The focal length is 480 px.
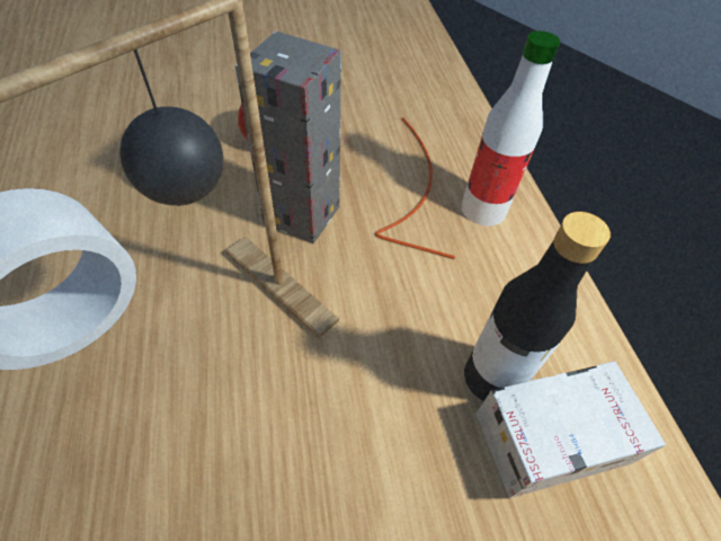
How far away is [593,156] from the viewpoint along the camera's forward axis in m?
2.172

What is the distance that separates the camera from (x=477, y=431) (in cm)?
46.6

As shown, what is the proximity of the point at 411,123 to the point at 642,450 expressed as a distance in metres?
0.531

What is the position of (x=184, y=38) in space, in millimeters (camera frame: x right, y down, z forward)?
(-313, -411, 859)

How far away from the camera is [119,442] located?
1.462 feet

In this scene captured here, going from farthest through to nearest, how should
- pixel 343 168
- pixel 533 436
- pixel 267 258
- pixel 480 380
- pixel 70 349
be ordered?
pixel 343 168, pixel 267 258, pixel 480 380, pixel 533 436, pixel 70 349

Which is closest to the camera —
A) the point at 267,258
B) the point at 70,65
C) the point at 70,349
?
the point at 70,65

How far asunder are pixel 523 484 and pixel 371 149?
0.481m

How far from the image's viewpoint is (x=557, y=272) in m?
0.333

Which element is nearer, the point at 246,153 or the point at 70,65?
the point at 70,65

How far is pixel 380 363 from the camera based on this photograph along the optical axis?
0.503 meters

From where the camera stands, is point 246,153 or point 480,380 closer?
point 480,380

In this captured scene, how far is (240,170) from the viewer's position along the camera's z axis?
26.21 inches

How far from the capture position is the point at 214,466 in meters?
0.437

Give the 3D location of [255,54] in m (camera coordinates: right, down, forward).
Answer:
(-0.098, -0.200, 0.448)

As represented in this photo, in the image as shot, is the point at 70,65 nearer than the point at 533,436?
Yes

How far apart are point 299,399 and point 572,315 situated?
264 millimetres

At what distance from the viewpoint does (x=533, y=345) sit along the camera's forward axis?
15.02 inches

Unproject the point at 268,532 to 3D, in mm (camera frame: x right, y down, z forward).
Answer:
(-77, 221, 407)

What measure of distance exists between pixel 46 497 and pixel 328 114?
0.431m

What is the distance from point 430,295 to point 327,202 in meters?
0.166

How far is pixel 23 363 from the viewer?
0.284m

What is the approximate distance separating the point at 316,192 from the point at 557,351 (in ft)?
1.029
